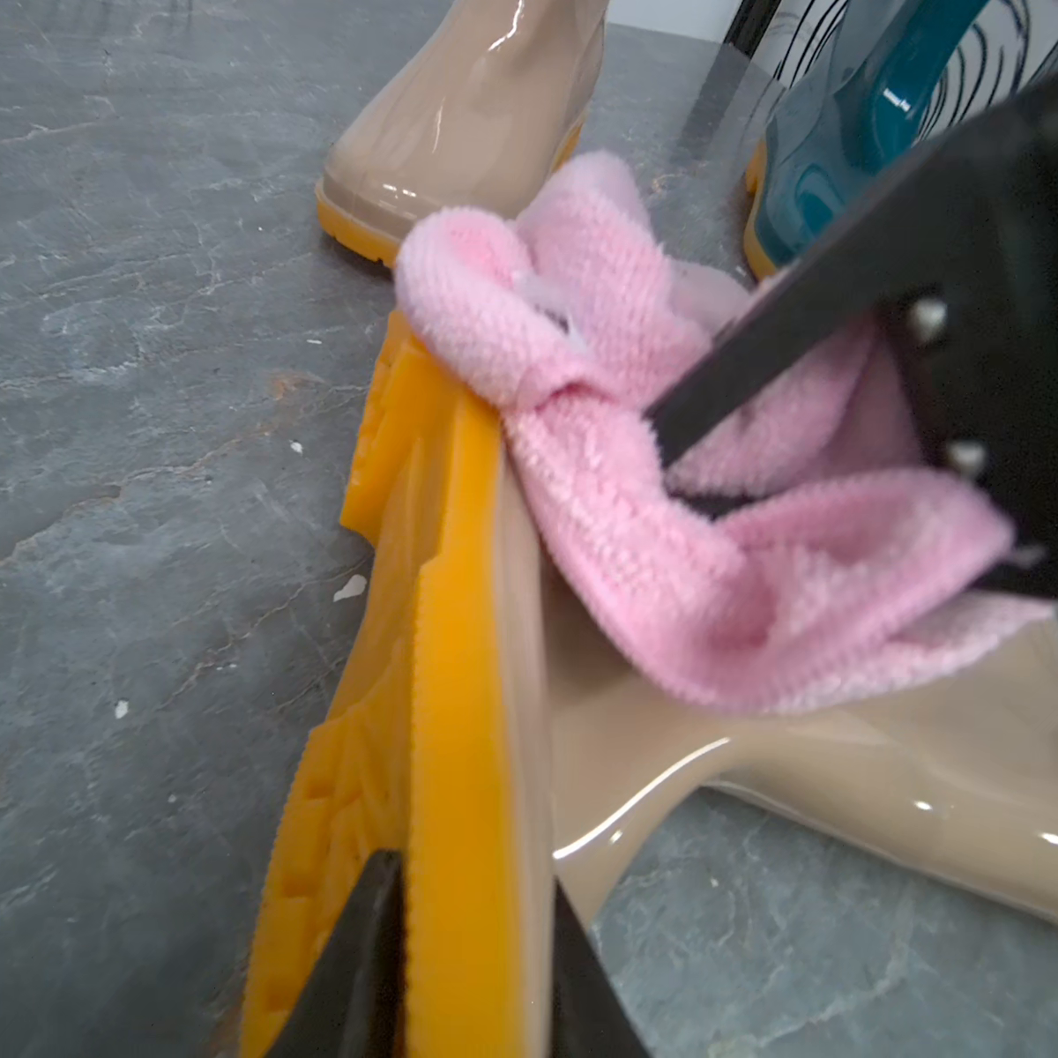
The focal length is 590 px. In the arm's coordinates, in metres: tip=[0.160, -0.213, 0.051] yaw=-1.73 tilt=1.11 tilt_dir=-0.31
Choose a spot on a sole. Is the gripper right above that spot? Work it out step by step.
Sole: pixel (434, 799)
Spot straight below the gripper: (397, 905)
Offset right in the picture ≈ -0.013 m (measured in the arm's xy plane; from this camera angle, the point appears right of the landing spot)
Offset up in the picture ≈ 0.002 m
Picture right, in the arm's axes = (cos(yaw), sin(yaw)) = (cos(-1.73), sin(-1.73)) = (-0.159, -0.987)
Picture up, in the arm's axes = (-sin(yaw), cos(yaw)) = (0.987, -0.159)
Move = offset right × picture right + offset up × picture up = -0.013 × (-0.159, -0.987) + 0.002 × (0.987, -0.159) = (0.004, 0.013) m
Goal = tip + move = (0.160, -0.213) + (0.004, 0.013) = (0.164, -0.200) m
Distance to move = √(0.004² + 0.013²) = 0.014 m
Lined up (within 0.02 m)? 0.014 < 0.02, so yes
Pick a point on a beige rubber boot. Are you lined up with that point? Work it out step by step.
Beige rubber boot: pixel (469, 130)
Spot straight below the gripper: (397, 905)
Offset right in the picture ≈ 0.006 m
Offset up in the picture ≈ 0.270 m
Picture right, in the arm's axes = (cos(yaw), sin(yaw)) = (cos(-1.73), sin(-1.73)) = (-0.159, -0.987)
Picture up, in the arm's axes = (-sin(yaw), cos(yaw)) = (0.987, -0.159)
Move = offset right × picture right + offset up × picture up = 0.006 × (-0.159, -0.987) + 0.270 × (0.987, -0.159) = (0.266, -0.049) m
Goal = tip + move = (0.160, -0.213) + (0.266, -0.049) = (0.426, -0.262) m
Distance to move = √(0.266² + (-0.049)²) = 0.270 m
Lined up (within 0.02 m)? 0.270 ≥ 0.02, so no
